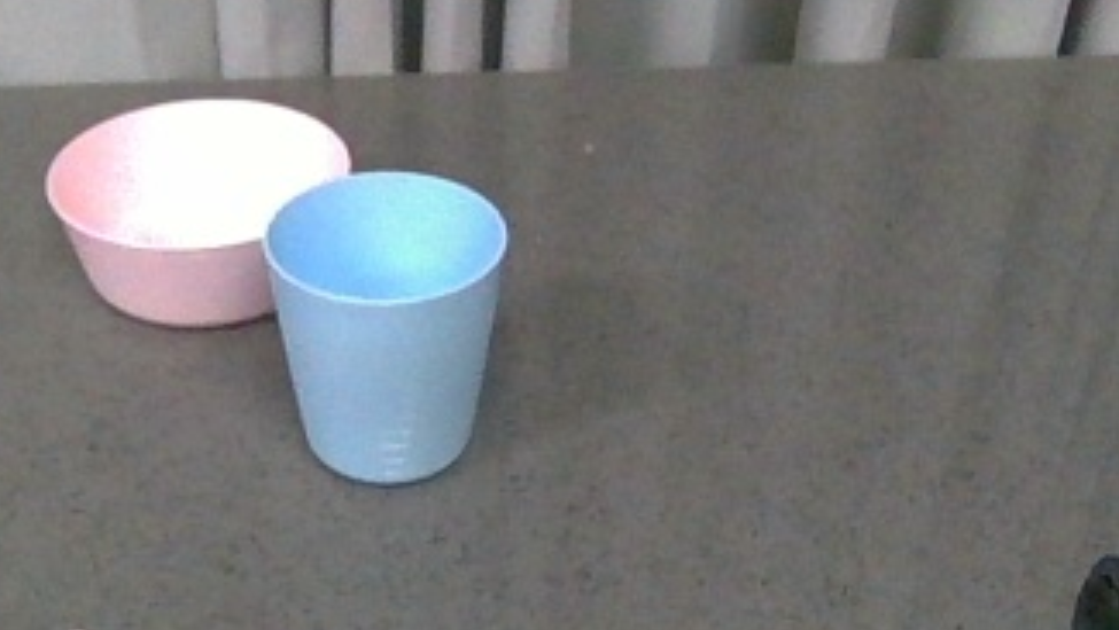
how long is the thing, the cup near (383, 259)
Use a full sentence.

Judging from the image, the cup near (383, 259) is about 10.3cm long.

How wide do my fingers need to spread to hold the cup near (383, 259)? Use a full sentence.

The breadth of the cup near (383, 259) is about 6.5cm.

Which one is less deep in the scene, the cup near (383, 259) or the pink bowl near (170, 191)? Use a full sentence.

Weighing the cup near (383, 259) against the pink bowl near (170, 191) for camera distance, the nearer is the cup.

